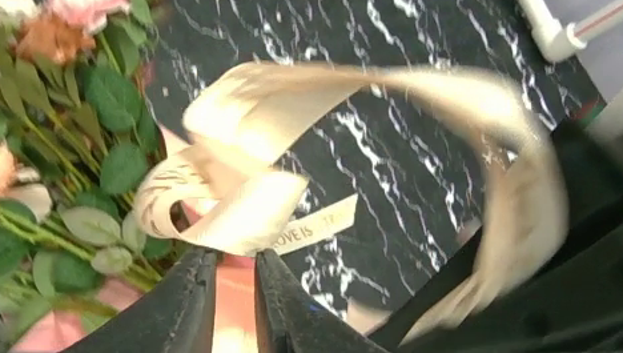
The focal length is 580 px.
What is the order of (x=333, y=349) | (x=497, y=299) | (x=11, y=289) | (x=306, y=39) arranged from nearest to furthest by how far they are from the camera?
(x=333, y=349) < (x=497, y=299) < (x=11, y=289) < (x=306, y=39)

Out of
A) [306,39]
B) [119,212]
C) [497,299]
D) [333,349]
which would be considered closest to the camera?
[333,349]

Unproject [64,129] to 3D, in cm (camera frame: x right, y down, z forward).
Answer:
(-16.9, -3.2, 37.7)

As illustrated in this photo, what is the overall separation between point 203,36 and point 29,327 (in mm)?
300

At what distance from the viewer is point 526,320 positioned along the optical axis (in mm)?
184

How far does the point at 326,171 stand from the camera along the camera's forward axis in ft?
1.813

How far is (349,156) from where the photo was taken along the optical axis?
1.872ft

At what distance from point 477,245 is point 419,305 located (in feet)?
0.094

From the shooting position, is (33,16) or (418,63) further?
(418,63)

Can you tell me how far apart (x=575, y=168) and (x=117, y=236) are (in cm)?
29.9

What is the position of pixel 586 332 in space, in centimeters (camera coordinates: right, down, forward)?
(7.8, 4.5, 17.3)

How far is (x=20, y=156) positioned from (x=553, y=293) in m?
0.324

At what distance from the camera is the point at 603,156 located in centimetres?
17.7

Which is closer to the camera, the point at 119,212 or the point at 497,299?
the point at 497,299

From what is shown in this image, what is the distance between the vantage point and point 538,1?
76.2 cm

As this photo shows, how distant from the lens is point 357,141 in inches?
22.89

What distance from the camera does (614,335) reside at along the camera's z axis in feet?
0.570

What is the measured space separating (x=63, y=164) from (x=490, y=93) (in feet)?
0.957

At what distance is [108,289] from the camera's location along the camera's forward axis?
0.402 m

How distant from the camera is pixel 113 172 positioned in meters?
0.393

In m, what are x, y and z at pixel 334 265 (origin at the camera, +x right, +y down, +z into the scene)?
(0.019, 0.080, 0.524)

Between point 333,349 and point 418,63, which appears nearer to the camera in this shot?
point 333,349

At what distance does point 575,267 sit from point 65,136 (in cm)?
32.2
